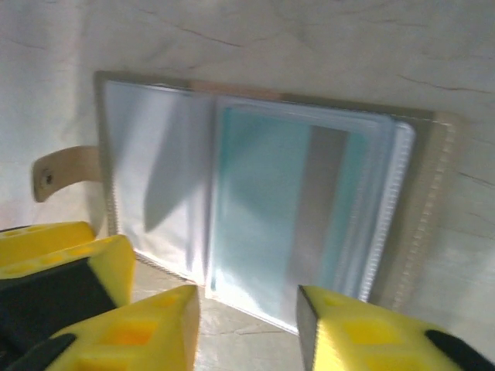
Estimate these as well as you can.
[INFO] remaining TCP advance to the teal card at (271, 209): 1.6in
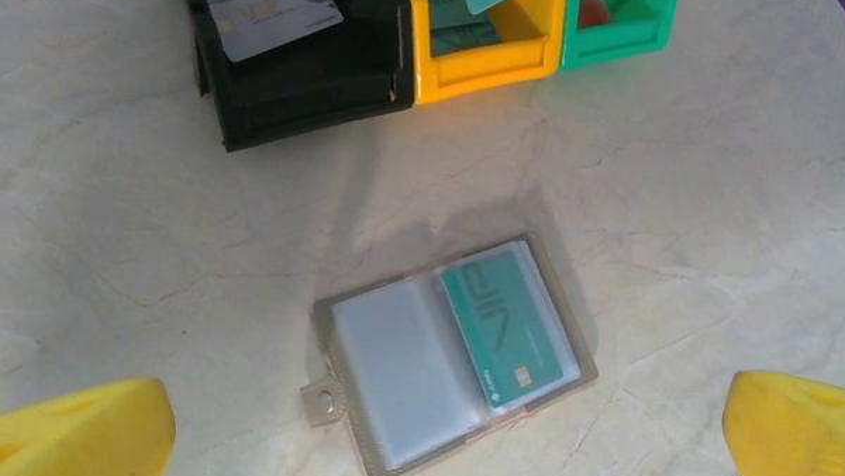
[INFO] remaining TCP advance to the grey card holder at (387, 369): 6.8in
